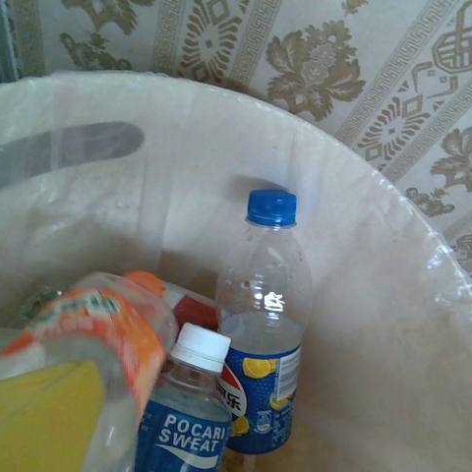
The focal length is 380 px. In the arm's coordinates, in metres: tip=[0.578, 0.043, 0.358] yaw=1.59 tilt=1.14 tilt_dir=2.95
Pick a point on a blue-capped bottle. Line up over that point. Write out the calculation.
Blue-capped bottle: pixel (264, 282)
Where the gripper would land: (184, 450)
Error right in the picture ≈ 0.032 m
Error up in the picture ≈ 0.090 m
Picture right, in the arm's axes = (cos(yaw), sin(yaw)) = (cos(1.59), sin(1.59)) = (-0.019, 1.000)
Picture up, in the arm's axes = (-sin(yaw), cos(yaw)) = (-1.000, -0.019)
Move = error right × picture right + error up × picture up = 0.032 × (-0.019, 1.000) + 0.090 × (-1.000, -0.019) = (-0.091, 0.030) m
Goal = tip + move = (0.578, 0.043) + (-0.091, 0.030) = (0.487, 0.073) m
Length of the move = √((-0.091)² + 0.030²) = 0.096 m
Lined up before moving (within 0.02 m)? 0.096 ≥ 0.02, so no
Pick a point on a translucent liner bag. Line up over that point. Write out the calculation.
Translucent liner bag: pixel (110, 172)
Where the gripper would land: (184, 450)
Error right in the picture ≈ -0.069 m
Error up in the picture ≈ 0.132 m
Picture right, in the arm's axes = (cos(yaw), sin(yaw)) = (cos(1.59), sin(1.59)) = (-0.019, 1.000)
Picture up, in the arm's axes = (-sin(yaw), cos(yaw)) = (-1.000, -0.019)
Move = error right × picture right + error up × picture up = -0.069 × (-0.019, 1.000) + 0.132 × (-1.000, -0.019) = (-0.131, -0.072) m
Goal = tip + move = (0.578, 0.043) + (-0.131, -0.072) = (0.447, -0.029) m
Length of the move = √((-0.131)² + (-0.072)²) = 0.149 m
Lined up before moving (within 0.02 m)? 0.149 ≥ 0.02, so no
